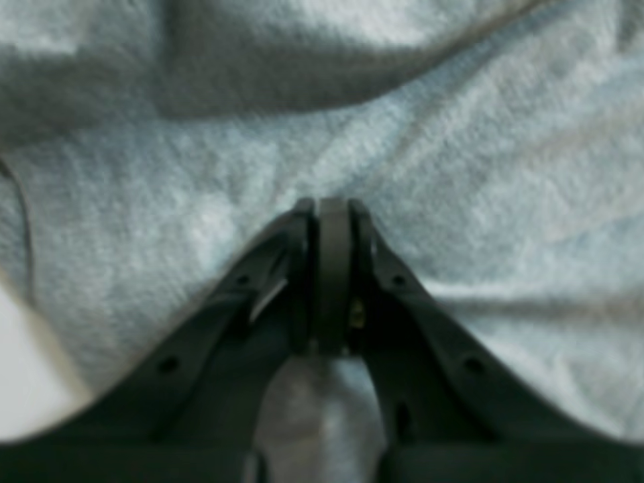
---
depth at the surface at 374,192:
12.7 cm.
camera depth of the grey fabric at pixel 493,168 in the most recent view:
12.4 cm.
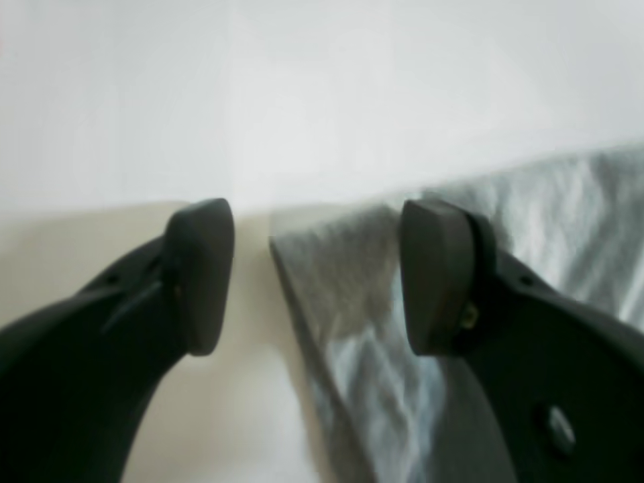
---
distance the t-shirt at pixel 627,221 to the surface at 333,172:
10.5 cm.
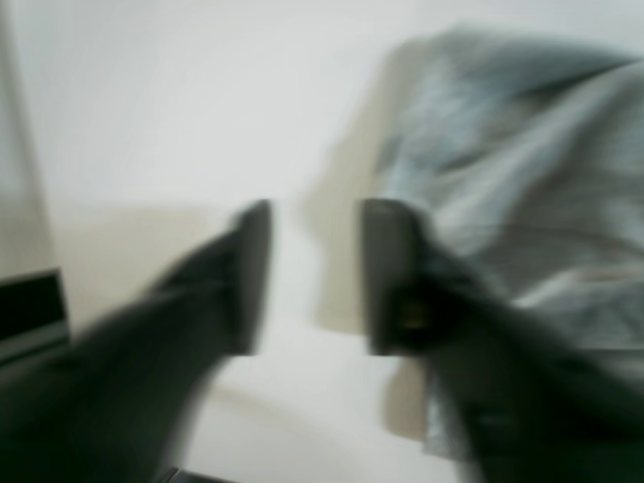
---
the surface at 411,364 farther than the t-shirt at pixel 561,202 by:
3.5 cm.
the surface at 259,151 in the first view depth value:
13.2 cm.
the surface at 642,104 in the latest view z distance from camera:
14.5 cm.
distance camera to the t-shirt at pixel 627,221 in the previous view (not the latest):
12.5 cm.
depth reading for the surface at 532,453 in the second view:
7.0 cm.
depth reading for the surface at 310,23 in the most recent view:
19.1 cm.
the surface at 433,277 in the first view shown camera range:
12.4 cm.
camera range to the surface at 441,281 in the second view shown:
7.8 cm.
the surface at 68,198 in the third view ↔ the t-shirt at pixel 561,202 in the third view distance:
32.6 cm.
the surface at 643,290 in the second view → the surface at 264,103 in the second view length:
14.3 cm.
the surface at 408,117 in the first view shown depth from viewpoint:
13.1 cm.
